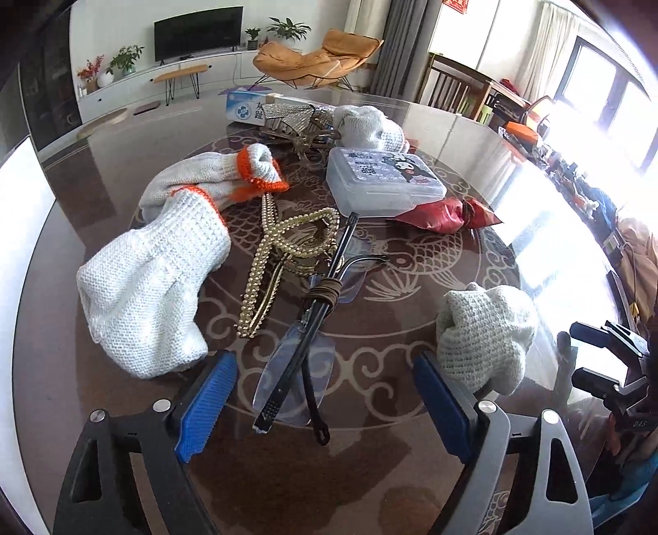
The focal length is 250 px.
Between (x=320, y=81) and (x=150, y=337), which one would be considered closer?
(x=150, y=337)

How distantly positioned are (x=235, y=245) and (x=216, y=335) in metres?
0.061

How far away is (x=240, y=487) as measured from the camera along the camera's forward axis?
85 mm

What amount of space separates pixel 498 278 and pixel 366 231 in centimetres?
12.5

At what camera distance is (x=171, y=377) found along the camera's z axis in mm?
107

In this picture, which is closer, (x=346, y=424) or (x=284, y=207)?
(x=346, y=424)

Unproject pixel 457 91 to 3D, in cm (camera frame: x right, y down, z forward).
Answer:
(110.3, -159.2, 139.7)

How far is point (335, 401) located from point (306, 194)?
6.00 inches

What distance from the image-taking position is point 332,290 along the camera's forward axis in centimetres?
12.0

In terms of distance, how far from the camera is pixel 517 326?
9.8cm

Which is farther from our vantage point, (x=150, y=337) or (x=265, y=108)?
(x=265, y=108)

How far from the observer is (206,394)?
3.11 inches

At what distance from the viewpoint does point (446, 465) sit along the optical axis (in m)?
0.101

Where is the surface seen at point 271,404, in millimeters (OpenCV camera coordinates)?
(-22, 51, 98)

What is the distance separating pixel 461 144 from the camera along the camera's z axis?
1.163 ft

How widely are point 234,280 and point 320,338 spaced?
0.198 feet

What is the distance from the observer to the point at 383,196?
170 mm

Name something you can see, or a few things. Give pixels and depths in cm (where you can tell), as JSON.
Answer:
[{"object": "blue-and-white carton", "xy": [246, 107], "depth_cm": 23.6}, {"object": "red packet", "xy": [444, 215], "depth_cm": 16.6}, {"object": "dark patterned table", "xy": [369, 473], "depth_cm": 9.7}, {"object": "gold bead chain", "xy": [271, 247]}, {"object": "cartoon sticker", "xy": [381, 176], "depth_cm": 16.8}, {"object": "white knitted glove", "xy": [148, 288], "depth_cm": 8.4}]
